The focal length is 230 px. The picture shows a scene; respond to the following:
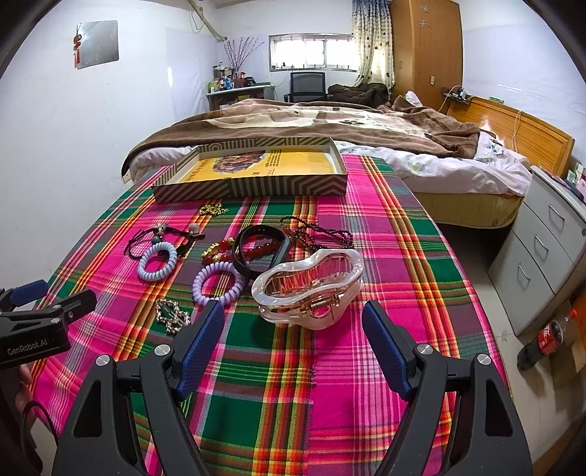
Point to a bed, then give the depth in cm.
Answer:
(330, 125), 93.8 cm

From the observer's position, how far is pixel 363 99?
77.20 inches

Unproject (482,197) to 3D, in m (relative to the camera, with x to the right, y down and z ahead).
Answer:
(0.749, -0.187, 0.630)

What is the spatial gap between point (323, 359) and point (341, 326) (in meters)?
0.032

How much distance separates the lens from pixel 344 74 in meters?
2.136

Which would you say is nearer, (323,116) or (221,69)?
(323,116)

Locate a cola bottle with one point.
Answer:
(549,335)

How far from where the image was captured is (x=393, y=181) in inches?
14.61

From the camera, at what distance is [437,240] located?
0.243 m

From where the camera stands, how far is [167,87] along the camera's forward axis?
4.815ft

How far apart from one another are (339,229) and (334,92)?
2.518 metres

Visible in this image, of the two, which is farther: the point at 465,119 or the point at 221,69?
the point at 221,69

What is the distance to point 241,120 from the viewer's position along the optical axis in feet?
3.212

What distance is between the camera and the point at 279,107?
4.429 ft

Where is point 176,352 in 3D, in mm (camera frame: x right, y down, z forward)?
(-43, 39, 69)

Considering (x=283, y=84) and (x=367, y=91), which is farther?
(x=283, y=84)

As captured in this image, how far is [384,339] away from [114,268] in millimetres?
303

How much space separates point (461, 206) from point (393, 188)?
57.5 centimetres

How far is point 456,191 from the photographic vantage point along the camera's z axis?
25.48 inches
